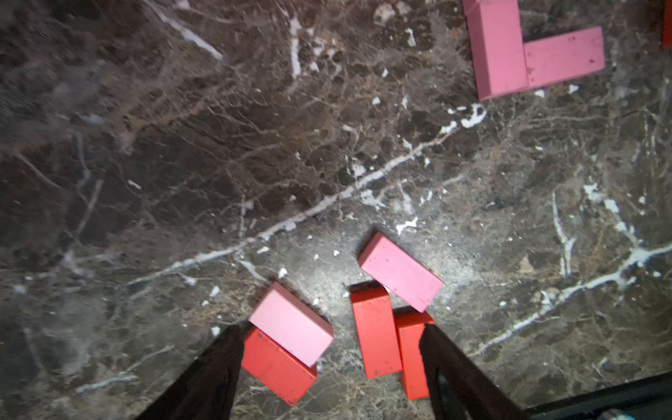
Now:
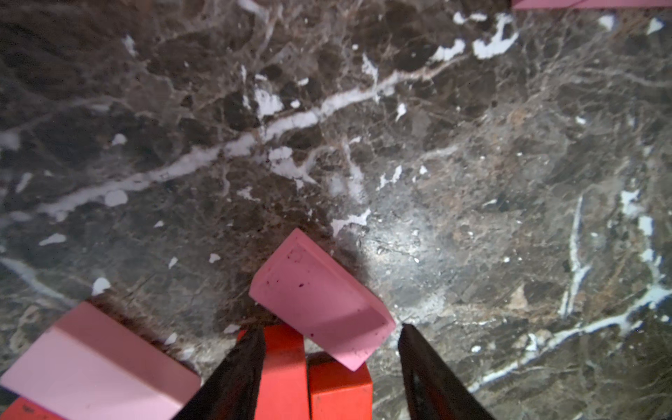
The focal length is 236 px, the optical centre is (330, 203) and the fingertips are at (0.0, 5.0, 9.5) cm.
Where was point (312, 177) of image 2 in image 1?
[383, 203]
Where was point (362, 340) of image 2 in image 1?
[424, 292]
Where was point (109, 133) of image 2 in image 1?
[288, 195]
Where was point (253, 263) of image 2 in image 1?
[356, 254]
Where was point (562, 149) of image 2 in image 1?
[531, 166]
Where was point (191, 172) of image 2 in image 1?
[324, 209]
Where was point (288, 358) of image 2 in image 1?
[382, 305]
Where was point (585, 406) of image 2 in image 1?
[607, 351]
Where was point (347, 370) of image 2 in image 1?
[417, 313]
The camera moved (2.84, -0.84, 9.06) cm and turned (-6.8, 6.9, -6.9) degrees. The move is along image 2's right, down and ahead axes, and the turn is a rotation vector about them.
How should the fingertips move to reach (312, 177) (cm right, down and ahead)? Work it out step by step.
Same point in image 1: (383, 203)
Lens distortion: small
Corrected for the turn = (383, 203) rotated by (6.8, -6.9, 6.9) degrees = (355, 180)
Disparity in x = 355 − 312 = 43 px
Pixels from centre = 355 − 330 = 25 px
Depth = (focal length × move right − pixels from centre × move ahead) ÷ disparity = (236 × 2.84 − 25 × 9.06) ÷ 43 = (670.24 − 226.5) ÷ 43 = 443.74 ÷ 43 = 10.3 cm
Right of the camera = (x − centre x) × depth ÷ focal length = (312 − 330) × 10.3 ÷ 236 = -0.8 cm
Down from the camera = (y − centre y) × depth ÷ focal length = (177 − 203) × 10.3 ÷ 236 = -1.1 cm
From the fingertips = (right, down, depth) − fingertips = (-0.8, -1.1, 10.3) − (0.0, 5.0, 9.5) = (-0.8, -6.1, 0.8) cm
If I closed now, would that point be between the fingertips? no
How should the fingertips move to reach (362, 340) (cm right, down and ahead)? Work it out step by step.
Same point in image 1: (424, 292)
Lens distortion: small
Corrected for the turn = (424, 292) rotated by (6.8, -6.9, 6.9) degrees = (381, 267)
Disparity in y = 267 − 340 = -73 px
Pixels from centre = 267 − 203 = 64 px
Depth = (focal length × move down − pixels from centre × move ahead) ÷ disparity = (236 × (-0.84) − 64 × 9.06) ÷ (-73) = (-198.24 − 579.84) ÷ (-73) = -778.08 ÷ (-73) = 10.7 cm
Right of the camera ≈ 1.5 cm
Down from the camera ≈ 5.8 cm
From the fingertips = (right, down, depth) − fingertips = (1.5, 5.8, 10.7) − (0.0, 5.0, 9.5) = (1.5, 0.8, 1.2) cm
If I closed now, would that point be between the fingertips? maybe
